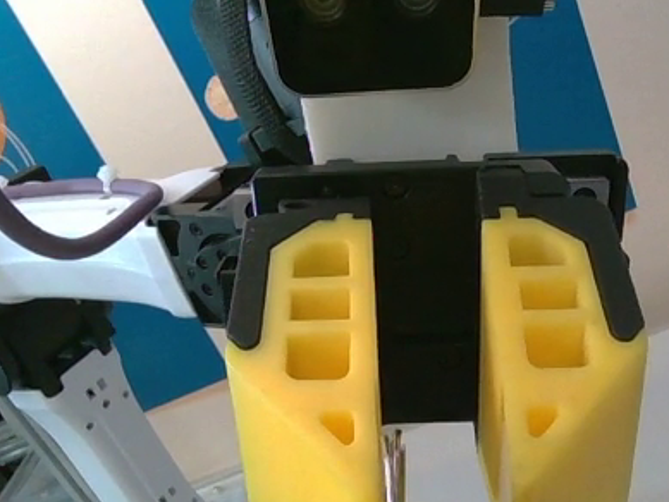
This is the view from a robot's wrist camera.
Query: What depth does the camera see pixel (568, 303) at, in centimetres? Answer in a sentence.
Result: Pixel (568, 303) appears at a camera distance of 11.8cm.
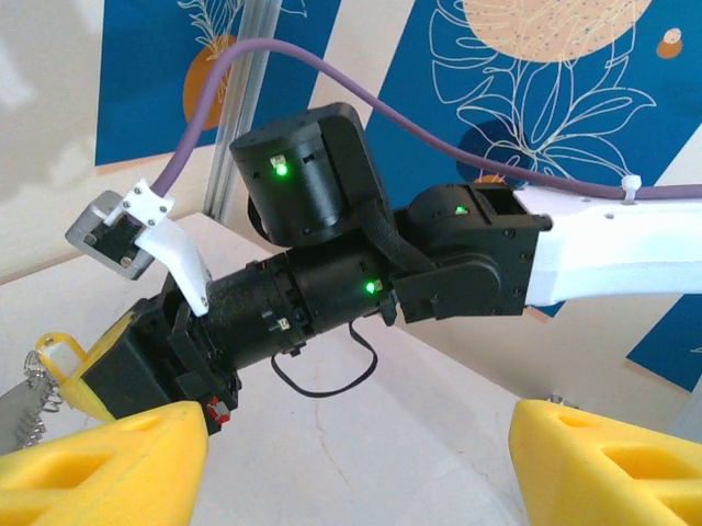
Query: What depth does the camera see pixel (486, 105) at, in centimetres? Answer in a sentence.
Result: Pixel (486, 105) appears at a camera distance of 63.5cm.
